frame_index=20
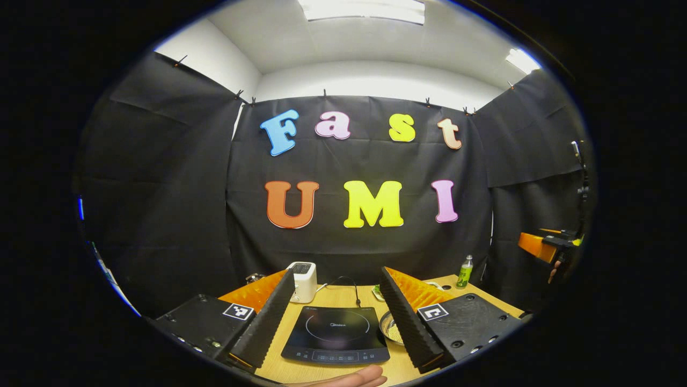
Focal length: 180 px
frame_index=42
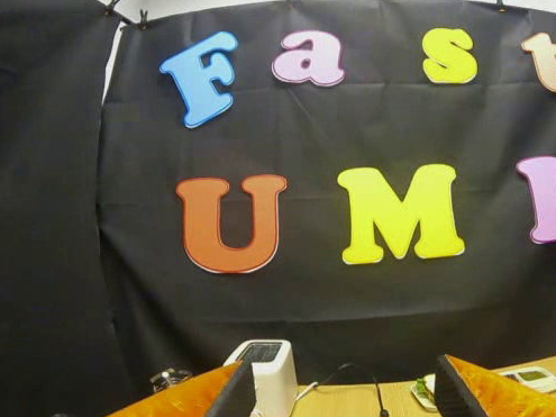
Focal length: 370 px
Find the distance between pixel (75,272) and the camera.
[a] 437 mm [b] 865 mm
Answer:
b
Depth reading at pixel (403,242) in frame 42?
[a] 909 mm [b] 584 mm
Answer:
a
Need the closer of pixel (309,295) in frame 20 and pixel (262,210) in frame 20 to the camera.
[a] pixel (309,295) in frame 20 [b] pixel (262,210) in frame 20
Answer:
a
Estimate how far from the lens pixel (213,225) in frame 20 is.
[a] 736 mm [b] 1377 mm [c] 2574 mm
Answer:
a
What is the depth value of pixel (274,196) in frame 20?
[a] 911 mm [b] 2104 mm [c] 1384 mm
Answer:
a
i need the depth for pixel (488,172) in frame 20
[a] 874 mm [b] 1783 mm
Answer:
a
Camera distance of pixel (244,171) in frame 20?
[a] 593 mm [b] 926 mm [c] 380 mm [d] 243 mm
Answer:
b
